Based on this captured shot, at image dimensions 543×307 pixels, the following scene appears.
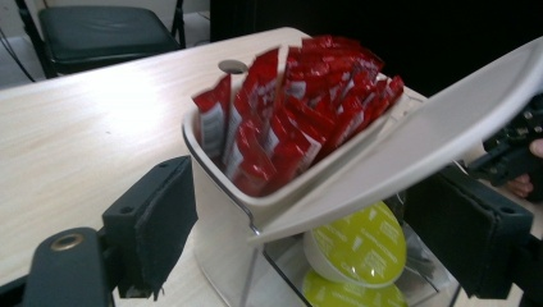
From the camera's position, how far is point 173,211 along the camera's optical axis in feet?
0.269

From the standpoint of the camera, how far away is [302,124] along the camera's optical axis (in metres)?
0.133

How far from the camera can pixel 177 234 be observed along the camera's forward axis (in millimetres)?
85

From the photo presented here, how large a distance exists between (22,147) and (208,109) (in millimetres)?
266

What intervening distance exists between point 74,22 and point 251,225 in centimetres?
116.0

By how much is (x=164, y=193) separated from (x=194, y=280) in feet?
0.553

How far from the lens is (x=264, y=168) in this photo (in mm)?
109

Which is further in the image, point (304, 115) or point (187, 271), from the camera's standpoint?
point (187, 271)

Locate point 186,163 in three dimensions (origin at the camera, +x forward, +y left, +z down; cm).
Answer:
(9.2, 2.8, 0.3)

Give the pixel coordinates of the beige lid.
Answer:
[409, 150]

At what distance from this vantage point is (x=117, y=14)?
3.407 ft

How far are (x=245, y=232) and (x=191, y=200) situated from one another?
0.114ft

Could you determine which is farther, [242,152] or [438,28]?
[438,28]

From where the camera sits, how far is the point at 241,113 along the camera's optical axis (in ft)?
0.421

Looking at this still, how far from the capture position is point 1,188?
0.787 feet

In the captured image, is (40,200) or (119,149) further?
(119,149)

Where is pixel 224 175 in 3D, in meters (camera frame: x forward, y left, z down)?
(0.121, 0.020, 0.010)

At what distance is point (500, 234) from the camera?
0.062 m
